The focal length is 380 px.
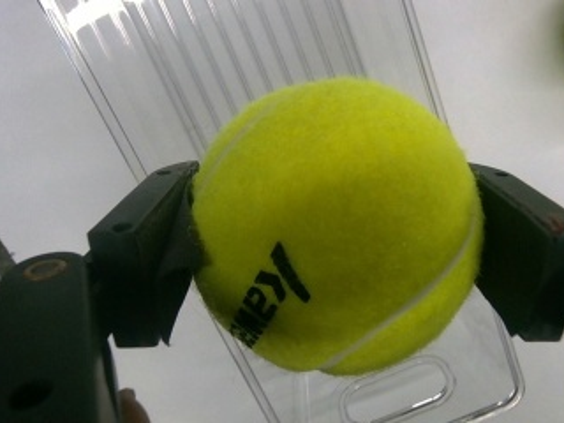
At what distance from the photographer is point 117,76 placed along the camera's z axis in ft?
0.60

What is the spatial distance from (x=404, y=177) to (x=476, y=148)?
14.7 cm

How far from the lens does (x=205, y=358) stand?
0.22 meters

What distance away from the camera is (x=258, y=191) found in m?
0.08

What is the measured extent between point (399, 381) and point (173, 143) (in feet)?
0.62

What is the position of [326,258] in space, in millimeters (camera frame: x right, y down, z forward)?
(9, 9, 74)

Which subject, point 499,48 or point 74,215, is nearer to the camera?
point 499,48

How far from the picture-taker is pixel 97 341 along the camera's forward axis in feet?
0.21

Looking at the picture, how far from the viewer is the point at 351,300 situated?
0.07 meters

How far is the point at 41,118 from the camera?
0.19m

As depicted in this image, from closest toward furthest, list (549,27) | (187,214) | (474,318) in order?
(187,214) → (549,27) → (474,318)

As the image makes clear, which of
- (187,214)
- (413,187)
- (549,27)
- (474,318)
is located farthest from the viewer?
(474,318)

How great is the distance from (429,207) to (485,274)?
0.112ft

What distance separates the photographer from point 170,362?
8.76 inches

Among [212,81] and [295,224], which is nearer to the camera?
[295,224]

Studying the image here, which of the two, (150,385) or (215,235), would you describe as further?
(150,385)

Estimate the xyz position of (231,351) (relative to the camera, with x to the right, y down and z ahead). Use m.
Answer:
(-0.028, 0.080, 0.220)

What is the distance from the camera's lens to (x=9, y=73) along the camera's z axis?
0.18m

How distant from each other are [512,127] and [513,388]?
0.542 ft

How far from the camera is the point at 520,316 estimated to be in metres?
0.08

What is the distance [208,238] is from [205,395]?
0.586 ft

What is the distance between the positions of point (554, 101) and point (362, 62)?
0.343ft

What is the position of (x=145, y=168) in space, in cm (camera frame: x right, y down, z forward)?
(-6.7, -2.2, 19.5)
